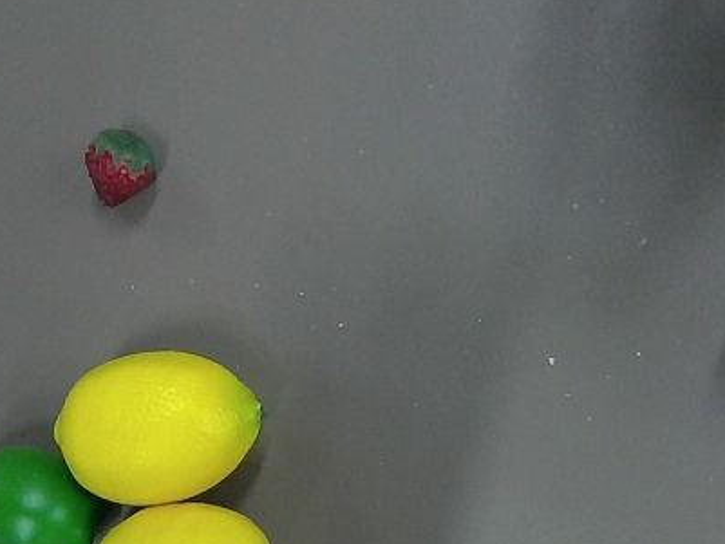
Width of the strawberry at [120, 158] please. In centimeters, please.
Best guess: 3.0 cm.
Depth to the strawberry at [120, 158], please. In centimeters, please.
Close to 38.7 cm.
